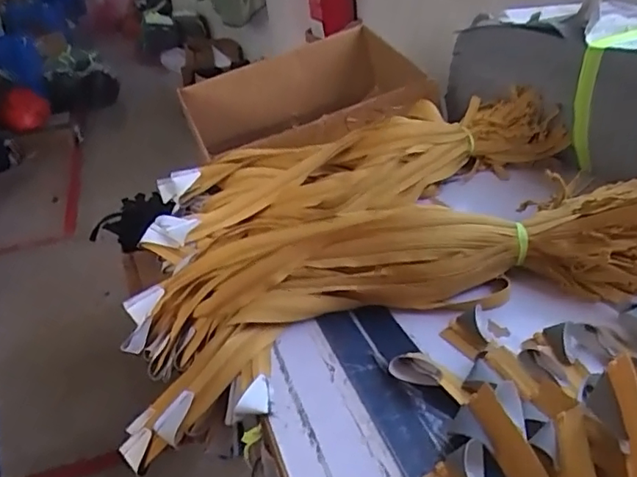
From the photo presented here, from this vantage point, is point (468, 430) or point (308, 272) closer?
point (468, 430)

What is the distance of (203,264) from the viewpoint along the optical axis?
72.8cm

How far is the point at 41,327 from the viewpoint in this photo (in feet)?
6.481

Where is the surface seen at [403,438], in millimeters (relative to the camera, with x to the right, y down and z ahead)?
(74, 174, 481)

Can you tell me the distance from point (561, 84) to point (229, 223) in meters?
0.636

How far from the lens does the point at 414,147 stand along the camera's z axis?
2.922ft

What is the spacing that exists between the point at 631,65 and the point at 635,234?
1.158ft

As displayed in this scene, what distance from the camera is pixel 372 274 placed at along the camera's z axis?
2.075ft

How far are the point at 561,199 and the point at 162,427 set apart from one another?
1.795 ft

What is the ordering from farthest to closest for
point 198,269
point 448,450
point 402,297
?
point 198,269
point 402,297
point 448,450

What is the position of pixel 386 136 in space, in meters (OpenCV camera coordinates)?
(0.111, -0.167, 0.910)

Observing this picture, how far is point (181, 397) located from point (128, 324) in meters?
1.492

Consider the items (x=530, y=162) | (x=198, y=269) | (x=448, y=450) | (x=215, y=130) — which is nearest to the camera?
(x=448, y=450)

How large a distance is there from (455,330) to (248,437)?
751 millimetres

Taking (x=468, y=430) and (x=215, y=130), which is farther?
(x=215, y=130)

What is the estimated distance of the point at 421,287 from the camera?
62.4 cm

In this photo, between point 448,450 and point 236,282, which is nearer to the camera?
point 448,450

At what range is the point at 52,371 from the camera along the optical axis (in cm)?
184.3

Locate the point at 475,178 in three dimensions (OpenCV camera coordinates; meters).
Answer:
(0.271, -0.104, 0.957)

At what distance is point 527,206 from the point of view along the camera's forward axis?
0.759 meters

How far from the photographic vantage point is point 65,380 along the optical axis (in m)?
1.835

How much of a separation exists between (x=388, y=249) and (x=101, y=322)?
1.603 metres

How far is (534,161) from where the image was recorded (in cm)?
97.0
